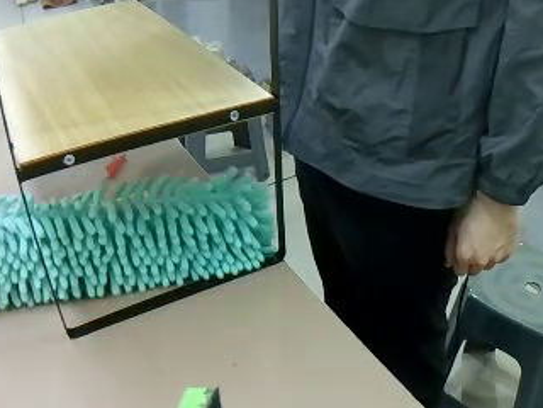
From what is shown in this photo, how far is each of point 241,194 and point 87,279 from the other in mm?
159

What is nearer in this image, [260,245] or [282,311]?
[282,311]

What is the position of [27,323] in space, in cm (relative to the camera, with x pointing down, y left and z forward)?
(10.2, 21.6, 50.3)

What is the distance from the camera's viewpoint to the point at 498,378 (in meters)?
1.391

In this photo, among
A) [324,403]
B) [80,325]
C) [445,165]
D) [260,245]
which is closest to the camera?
[324,403]

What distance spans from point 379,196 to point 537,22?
0.861 feet

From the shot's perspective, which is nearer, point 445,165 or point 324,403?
point 324,403

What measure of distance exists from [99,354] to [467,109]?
0.407 m

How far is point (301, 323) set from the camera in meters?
0.498

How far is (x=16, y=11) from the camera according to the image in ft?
16.785

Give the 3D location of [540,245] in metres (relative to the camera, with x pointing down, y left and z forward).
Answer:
(0.146, -0.942, 2.000)

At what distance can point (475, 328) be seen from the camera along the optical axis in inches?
47.35

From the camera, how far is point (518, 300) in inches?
45.73

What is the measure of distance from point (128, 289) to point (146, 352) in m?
0.080

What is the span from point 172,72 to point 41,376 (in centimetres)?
28.0

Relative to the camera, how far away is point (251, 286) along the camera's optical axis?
54.1 centimetres

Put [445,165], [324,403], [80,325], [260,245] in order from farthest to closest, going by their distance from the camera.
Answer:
[445,165]
[260,245]
[80,325]
[324,403]

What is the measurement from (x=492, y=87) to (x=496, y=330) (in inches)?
30.08

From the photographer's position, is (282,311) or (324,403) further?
(282,311)

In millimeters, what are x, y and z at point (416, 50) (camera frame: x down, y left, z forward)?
(-151, -139, 572)

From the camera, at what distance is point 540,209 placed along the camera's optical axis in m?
2.188

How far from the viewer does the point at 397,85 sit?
1.962ft

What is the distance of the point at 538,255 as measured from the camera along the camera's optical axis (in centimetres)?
128.4
